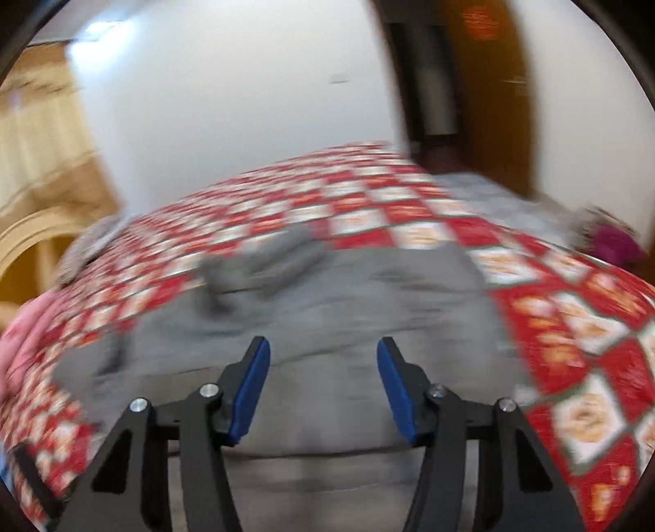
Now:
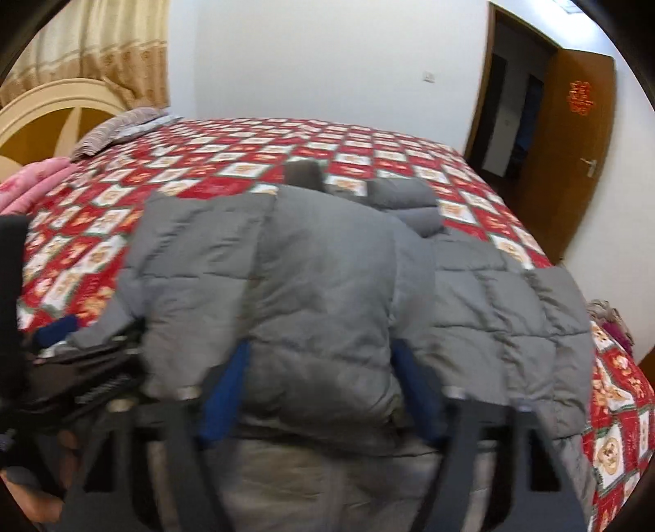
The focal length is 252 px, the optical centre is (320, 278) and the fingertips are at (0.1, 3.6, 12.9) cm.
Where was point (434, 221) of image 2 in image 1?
[306, 259]
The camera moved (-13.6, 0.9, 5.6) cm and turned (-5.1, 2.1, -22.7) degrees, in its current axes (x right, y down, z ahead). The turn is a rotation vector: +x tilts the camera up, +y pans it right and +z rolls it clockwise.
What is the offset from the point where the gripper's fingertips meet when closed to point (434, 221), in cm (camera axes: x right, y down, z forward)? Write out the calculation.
In image 1: (306, 259)
Lens distortion: too large to triangulate
Depth by eye ≈ 27.7 cm
Right of the camera ≈ 13.8 cm
Down from the camera ≈ -6.9 cm
From the fingertips = (right, down, depth) − fingertips = (13.8, -6.9, 27.7) − (0.1, 3.6, 12.9) = (13.7, -10.5, 14.8) cm
Between the fingers? no
